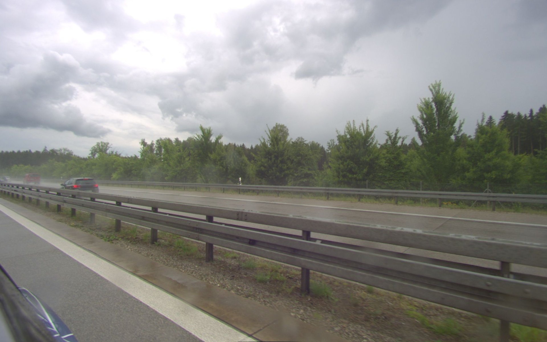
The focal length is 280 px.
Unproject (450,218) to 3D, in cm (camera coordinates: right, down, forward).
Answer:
(664, 171, 1041)

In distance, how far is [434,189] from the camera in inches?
651

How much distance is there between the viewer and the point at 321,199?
60.2 feet

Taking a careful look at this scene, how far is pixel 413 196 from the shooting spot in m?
14.1

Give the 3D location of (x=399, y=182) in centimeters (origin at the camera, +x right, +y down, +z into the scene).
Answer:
(825, 74, 1796)

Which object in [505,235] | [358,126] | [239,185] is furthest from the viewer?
[239,185]

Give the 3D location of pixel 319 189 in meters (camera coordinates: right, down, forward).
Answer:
(3.15, 1.18, 17.69)

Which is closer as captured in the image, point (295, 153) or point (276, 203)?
point (276, 203)

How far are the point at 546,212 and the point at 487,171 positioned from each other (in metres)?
3.35

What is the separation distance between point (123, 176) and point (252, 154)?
92.4 ft

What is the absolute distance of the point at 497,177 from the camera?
1398 centimetres

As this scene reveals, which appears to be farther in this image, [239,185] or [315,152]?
[315,152]

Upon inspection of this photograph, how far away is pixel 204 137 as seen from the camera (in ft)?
100

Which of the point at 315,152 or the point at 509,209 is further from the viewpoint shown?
the point at 315,152

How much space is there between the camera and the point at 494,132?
48.3ft

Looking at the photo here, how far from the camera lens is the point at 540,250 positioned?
2.12 meters

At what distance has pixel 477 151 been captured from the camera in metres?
15.1

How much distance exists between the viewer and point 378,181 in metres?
19.6

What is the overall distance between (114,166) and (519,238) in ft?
167

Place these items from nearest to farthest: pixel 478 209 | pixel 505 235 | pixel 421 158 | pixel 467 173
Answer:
pixel 505 235 < pixel 478 209 < pixel 467 173 < pixel 421 158

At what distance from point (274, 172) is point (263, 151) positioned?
2.01m

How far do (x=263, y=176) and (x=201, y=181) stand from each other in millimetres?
9202

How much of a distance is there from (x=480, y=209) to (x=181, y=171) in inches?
1129
